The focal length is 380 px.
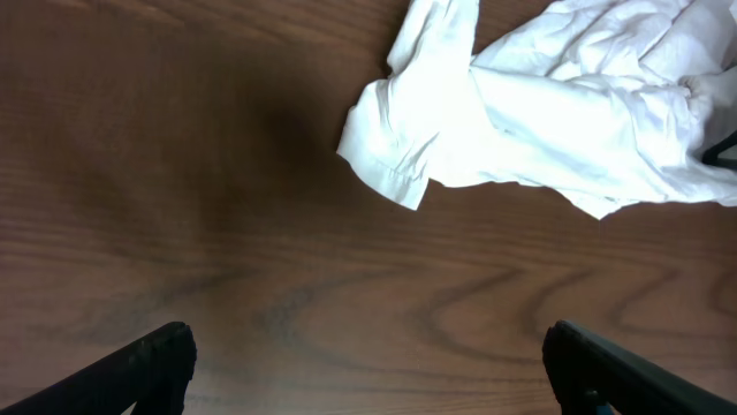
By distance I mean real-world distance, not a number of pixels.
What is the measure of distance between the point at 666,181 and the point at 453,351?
29.3cm

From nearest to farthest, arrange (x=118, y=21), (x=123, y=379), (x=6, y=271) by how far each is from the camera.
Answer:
(x=123, y=379)
(x=6, y=271)
(x=118, y=21)

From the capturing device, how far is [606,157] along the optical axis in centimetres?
35.8

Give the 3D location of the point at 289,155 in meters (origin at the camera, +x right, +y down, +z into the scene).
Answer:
(-0.061, -0.040, 0.281)

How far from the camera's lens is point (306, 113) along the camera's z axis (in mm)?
292

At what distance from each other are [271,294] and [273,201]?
0.066 m

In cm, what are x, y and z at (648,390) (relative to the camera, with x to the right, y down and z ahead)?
(4.7, 3.1, 6.2)

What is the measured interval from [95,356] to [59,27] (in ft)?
0.717

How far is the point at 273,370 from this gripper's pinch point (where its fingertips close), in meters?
0.180

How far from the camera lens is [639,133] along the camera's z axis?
1.241 ft

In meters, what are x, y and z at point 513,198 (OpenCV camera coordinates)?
(0.127, -0.009, 0.335)

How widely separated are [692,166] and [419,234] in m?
0.334

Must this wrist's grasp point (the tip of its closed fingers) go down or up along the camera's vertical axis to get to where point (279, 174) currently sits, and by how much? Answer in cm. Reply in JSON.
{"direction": "up", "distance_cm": 5.9}

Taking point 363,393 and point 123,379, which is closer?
point 123,379

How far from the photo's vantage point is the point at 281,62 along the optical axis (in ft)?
0.967

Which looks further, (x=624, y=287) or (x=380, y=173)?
(x=624, y=287)

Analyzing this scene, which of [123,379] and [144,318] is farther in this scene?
[144,318]

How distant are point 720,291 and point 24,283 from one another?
59.7 centimetres

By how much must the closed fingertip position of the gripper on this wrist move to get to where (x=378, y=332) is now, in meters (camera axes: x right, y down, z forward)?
(0.006, 0.057, 0.178)

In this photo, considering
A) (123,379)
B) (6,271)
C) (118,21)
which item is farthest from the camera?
(118,21)

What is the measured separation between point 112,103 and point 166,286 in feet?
0.426

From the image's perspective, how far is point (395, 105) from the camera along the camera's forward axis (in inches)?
11.51

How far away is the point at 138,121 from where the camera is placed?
0.833 feet

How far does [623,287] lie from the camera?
351mm

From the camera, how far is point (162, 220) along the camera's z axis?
9.66 inches

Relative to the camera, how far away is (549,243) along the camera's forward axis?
1.104 ft

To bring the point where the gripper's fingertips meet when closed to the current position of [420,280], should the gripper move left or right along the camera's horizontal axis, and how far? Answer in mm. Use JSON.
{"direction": "right", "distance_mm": 39}
